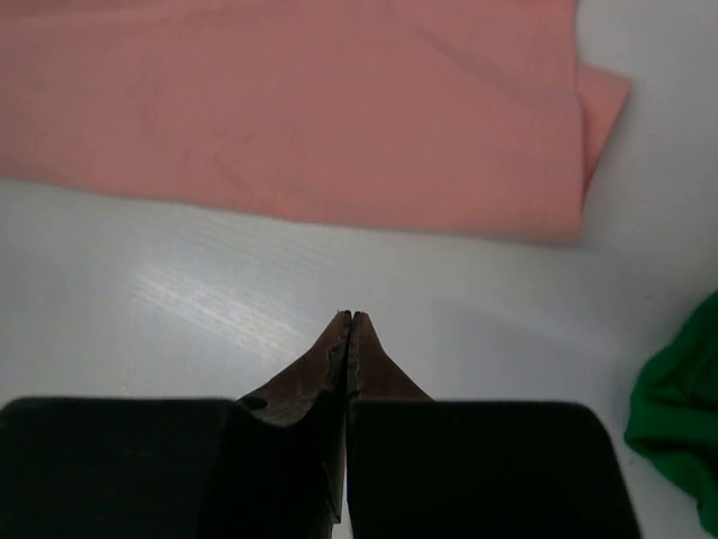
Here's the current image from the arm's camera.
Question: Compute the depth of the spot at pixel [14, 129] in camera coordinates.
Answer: 0.299 meters.

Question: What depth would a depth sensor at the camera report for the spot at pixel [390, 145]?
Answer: 0.263 meters.

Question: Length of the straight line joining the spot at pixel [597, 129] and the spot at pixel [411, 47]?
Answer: 0.114 meters.

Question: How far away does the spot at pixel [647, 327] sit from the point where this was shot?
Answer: 0.250 meters.

